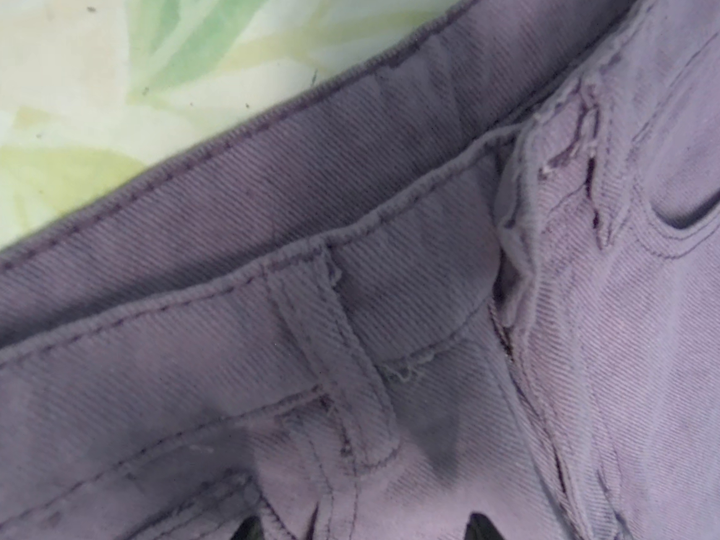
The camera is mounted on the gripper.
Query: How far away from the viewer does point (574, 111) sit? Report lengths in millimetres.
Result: 96 mm.
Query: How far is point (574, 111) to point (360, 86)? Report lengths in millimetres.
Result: 50 mm.
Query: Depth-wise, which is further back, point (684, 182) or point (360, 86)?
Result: Point (684, 182).
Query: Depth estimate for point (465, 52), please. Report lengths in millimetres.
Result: 108 mm.
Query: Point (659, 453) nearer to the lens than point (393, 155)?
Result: No.
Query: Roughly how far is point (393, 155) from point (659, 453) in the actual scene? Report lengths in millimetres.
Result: 162 mm.
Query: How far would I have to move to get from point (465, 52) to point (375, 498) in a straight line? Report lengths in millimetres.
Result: 109 mm.
